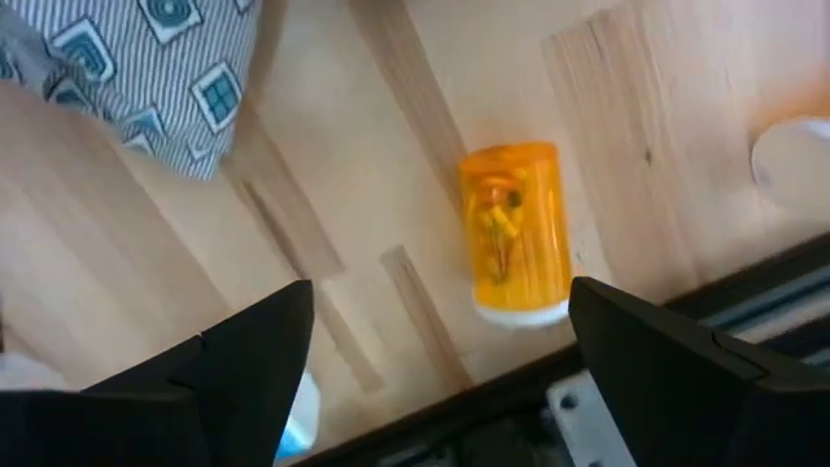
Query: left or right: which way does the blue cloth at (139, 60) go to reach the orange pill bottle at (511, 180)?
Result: right
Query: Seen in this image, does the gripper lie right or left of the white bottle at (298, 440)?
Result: right
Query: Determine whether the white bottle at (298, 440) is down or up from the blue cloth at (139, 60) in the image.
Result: down
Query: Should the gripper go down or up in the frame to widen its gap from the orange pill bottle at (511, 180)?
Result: down
